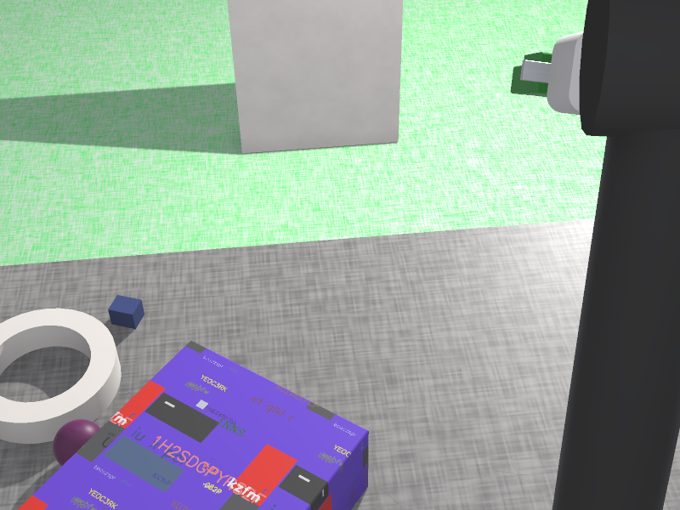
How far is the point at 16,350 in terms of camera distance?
76.5 cm

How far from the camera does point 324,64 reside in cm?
200.3

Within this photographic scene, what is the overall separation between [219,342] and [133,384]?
0.075 m

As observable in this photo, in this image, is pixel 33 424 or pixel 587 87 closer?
pixel 587 87

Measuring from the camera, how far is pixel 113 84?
2.346m

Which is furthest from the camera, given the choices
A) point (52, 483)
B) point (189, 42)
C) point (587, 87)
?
point (189, 42)

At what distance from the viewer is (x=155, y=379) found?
26.32 inches

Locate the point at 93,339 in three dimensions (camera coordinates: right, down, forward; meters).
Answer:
(-0.188, 0.064, 0.751)

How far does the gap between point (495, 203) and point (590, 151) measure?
284 millimetres

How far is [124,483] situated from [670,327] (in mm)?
386

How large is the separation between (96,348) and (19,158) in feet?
4.938

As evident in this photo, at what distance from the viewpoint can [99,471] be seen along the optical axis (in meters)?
0.614

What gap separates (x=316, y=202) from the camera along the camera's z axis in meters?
2.009

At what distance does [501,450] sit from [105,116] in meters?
1.737

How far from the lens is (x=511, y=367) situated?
0.756 metres

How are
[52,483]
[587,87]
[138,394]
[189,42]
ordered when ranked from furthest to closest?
[189,42]
[138,394]
[52,483]
[587,87]

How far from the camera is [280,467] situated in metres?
0.615

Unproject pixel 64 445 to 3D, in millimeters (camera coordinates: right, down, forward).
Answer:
(-187, 129, 668)

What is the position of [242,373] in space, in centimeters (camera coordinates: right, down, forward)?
(-6.6, 8.1, 67.2)

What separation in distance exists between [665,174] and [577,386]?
0.300ft

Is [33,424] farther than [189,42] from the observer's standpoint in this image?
No

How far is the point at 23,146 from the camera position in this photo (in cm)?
216.5

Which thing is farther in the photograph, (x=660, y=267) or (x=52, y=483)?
(x=52, y=483)
